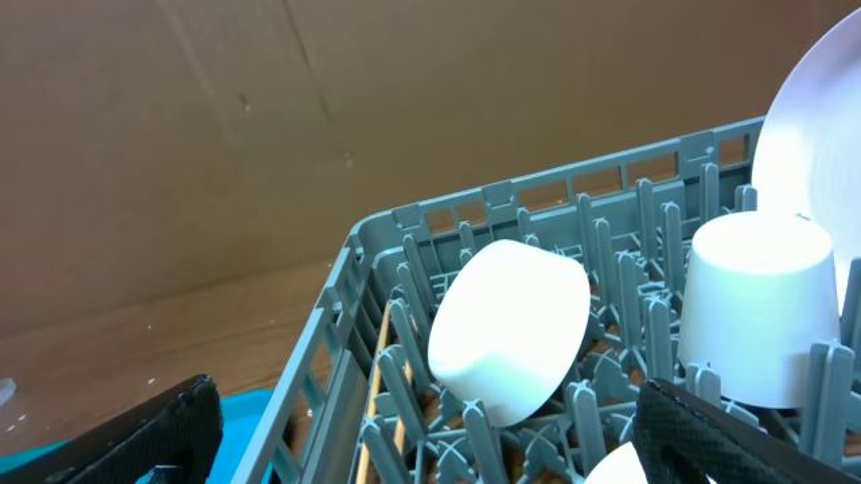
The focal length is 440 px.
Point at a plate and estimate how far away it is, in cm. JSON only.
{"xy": [809, 147], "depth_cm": 30.0}
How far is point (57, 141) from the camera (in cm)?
60.7
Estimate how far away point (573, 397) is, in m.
0.197
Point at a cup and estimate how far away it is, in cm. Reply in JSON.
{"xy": [760, 291], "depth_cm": 20.4}
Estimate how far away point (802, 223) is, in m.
0.218
